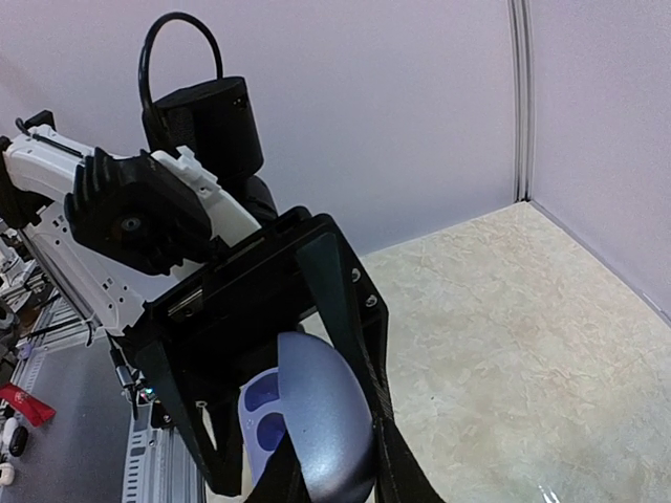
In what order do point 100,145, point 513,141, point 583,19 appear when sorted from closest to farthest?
point 583,19, point 100,145, point 513,141

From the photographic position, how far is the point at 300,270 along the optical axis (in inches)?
6.31

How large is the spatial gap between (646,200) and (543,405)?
34.7 centimetres

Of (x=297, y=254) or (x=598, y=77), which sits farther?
(x=598, y=77)

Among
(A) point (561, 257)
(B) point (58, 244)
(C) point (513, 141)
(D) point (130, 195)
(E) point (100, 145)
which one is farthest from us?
(C) point (513, 141)

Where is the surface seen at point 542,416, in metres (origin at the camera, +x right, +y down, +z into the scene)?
(0.251, 0.203, 0.355)

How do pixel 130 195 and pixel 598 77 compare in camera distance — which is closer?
pixel 130 195

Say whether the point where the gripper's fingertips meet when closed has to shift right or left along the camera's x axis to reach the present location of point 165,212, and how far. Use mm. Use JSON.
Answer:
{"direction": "left", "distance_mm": 62}

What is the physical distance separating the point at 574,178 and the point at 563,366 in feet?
1.203

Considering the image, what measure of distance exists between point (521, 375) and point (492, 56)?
1.828 feet

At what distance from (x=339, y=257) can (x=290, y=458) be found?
0.277 feet

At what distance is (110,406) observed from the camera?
498mm

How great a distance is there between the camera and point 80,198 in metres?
0.093

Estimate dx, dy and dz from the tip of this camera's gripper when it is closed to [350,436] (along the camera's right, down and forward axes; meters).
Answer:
(0.002, -0.009, -0.018)

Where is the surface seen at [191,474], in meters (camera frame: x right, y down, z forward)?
(-0.196, 0.301, 0.388)

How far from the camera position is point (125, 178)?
0.097 meters

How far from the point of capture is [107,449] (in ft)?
1.403

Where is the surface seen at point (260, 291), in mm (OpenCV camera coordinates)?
(-35, 19, 161)

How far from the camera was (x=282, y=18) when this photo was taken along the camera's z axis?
0.467m

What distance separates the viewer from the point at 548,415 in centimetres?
35.3

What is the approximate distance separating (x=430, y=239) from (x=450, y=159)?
0.164m

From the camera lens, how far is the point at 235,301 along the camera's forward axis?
0.521 ft

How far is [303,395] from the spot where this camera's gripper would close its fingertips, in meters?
0.022

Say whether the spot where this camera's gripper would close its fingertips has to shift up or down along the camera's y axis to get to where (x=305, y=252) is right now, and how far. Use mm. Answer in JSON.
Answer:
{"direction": "up", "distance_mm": 52}

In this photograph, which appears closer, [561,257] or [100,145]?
[100,145]

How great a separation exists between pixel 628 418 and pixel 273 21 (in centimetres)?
74.3

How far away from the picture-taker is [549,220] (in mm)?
636
